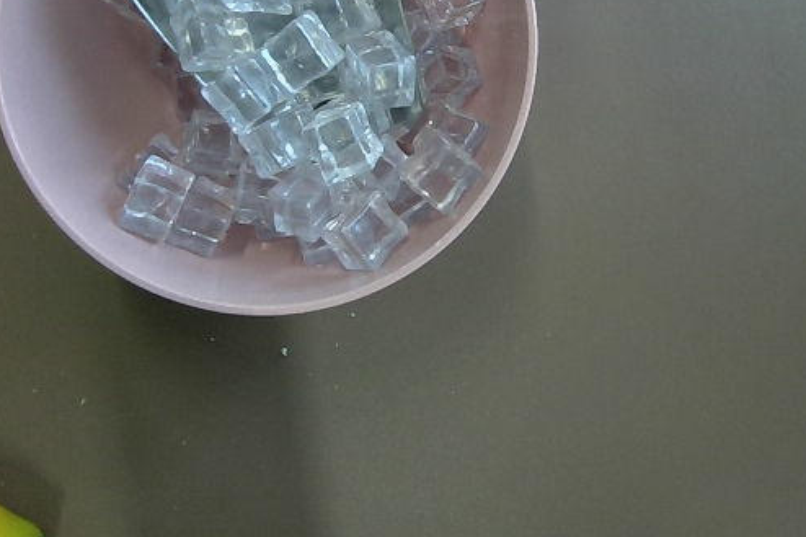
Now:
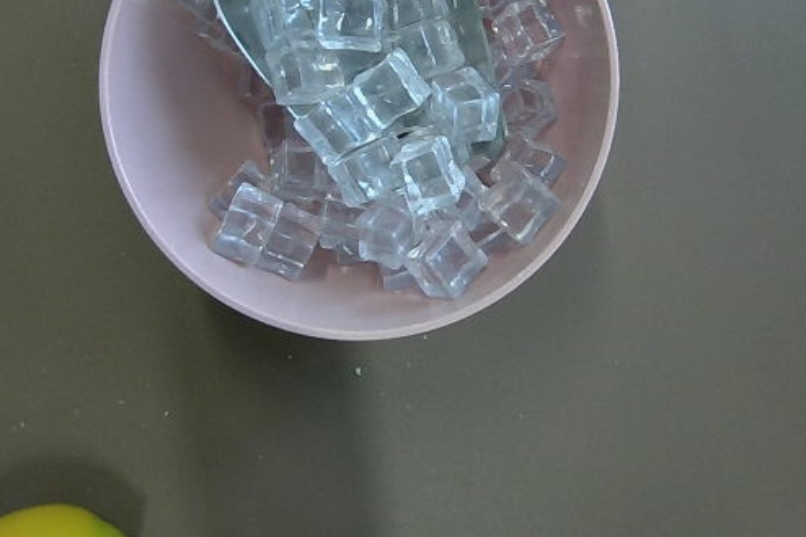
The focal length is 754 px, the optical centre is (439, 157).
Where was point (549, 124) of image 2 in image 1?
[473, 92]
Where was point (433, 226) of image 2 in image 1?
[351, 196]
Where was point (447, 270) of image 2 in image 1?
[367, 241]
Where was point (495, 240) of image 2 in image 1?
[418, 211]
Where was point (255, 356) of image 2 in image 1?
[175, 339]
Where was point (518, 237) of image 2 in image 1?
[439, 207]
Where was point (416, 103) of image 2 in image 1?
[327, 67]
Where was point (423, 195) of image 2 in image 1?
[339, 164]
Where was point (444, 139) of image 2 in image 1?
[360, 105]
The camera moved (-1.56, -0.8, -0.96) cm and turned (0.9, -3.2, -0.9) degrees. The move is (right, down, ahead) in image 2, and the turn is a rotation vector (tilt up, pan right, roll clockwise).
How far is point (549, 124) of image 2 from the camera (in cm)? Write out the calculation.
In image 1: (473, 92)
Lens distortion: small
Corrected for the turn = (473, 92) rotated by (-0.9, 3.2, 0.9) degrees = (516, 105)
Shift in x = 516 − 549 = -33 px
Pixels from centre = 516 − 439 = 77 px
Depth = (focal length × move right − pixels from centre × move ahead) / shift = (754 × (-1.56) − 77 × (-0.96)) / (-33) = (-1176.24 − (-73.92)) / (-33) = -1102.32 / (-33) = 33.4 cm
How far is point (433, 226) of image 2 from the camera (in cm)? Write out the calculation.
In image 1: (351, 196)
Lens distortion: small
Corrected for the turn = (351, 196) rotated by (-0.9, 3.2, 0.9) degrees = (393, 207)
Shift in x = 393 − 433 = -40 px
Pixels from centre = 393 − 439 = -46 px
Depth = (focal length × move right − pixels from centre × move ahead) / shift = (754 × (-1.56) − (-46) × (-0.96)) / (-40) = (-1176.24 − 44.16) / (-40) = -1220.4 / (-40) = 30.5 cm
